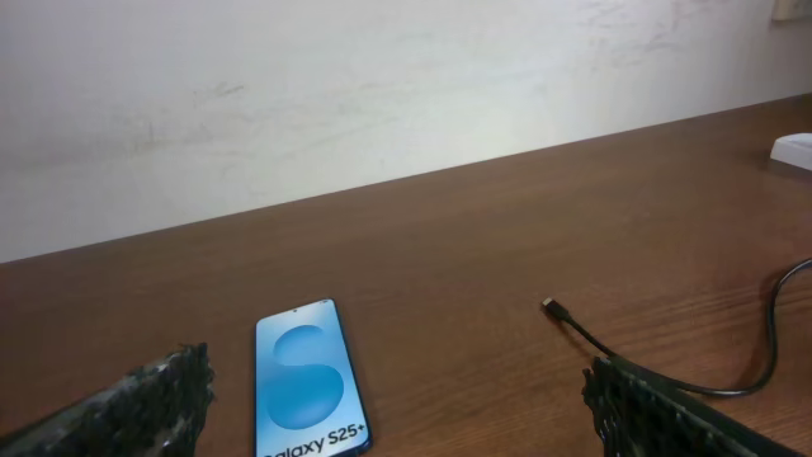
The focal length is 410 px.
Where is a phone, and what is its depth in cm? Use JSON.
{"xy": [311, 417], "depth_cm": 28.4}
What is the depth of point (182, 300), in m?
0.437
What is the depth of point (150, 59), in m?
0.498
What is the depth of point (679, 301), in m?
0.345
